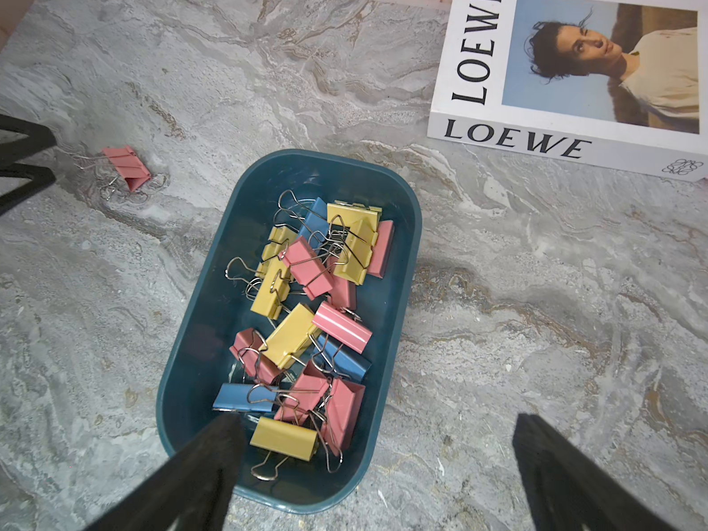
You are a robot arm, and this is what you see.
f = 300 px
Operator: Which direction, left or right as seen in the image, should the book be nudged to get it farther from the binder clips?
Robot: Right
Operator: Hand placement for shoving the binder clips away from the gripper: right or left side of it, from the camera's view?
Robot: Right
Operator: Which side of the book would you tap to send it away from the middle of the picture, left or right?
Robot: Left
